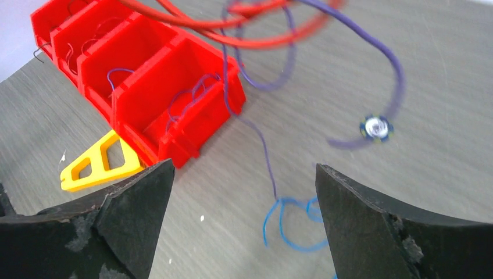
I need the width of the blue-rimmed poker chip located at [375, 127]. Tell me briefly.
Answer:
About 1.6in, judging by the image.
